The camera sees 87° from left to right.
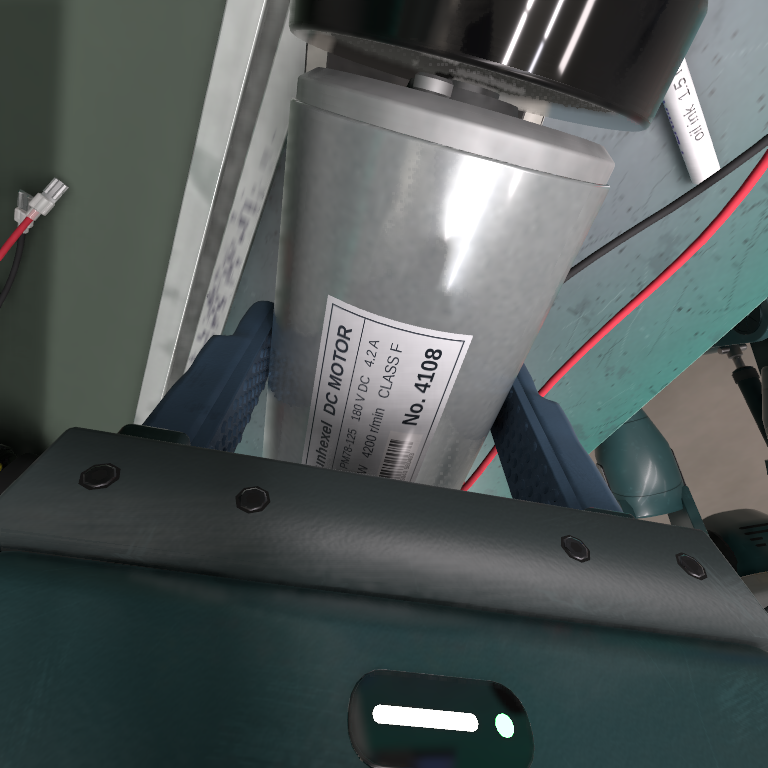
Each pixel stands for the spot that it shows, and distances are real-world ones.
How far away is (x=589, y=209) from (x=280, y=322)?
77 mm

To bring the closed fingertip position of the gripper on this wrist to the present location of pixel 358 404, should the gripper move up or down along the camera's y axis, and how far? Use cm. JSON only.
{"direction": "down", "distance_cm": 1.8}

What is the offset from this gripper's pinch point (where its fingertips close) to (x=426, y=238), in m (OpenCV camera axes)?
(0.007, -0.015, -0.076)

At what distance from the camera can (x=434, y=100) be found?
0.223 ft

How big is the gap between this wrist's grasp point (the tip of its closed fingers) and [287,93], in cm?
14.8

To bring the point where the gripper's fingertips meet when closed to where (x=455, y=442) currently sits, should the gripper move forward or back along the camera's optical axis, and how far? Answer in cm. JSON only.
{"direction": "back", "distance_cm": 4.1}

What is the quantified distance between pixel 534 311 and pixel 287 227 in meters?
0.061

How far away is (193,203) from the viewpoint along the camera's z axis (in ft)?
0.756

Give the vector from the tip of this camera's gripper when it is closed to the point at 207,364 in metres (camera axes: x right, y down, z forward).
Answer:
(-0.046, 0.008, -0.049)

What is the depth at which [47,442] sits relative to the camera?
1.131ft

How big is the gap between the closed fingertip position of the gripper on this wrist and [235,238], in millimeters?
146

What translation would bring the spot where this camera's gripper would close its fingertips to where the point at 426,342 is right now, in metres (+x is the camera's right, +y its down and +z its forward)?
(0.008, 0.004, -0.064)

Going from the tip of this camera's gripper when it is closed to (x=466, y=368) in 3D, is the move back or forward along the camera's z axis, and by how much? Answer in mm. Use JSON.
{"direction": "back", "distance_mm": 58}

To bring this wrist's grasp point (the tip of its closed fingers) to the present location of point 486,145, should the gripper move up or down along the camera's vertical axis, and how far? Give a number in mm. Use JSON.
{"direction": "up", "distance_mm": 28}

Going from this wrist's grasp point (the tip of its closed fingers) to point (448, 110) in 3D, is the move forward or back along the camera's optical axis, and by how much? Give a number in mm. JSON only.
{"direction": "back", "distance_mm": 85}

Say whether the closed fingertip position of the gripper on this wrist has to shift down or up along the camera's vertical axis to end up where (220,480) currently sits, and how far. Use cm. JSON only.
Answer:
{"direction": "down", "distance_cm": 2.7}

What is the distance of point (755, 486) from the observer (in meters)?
1.522

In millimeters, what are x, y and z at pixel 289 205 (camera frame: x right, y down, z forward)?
(-22, -41, 92)

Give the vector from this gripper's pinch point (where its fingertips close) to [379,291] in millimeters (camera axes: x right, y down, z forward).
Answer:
(-2, -7, -69)

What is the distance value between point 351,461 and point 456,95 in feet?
0.291
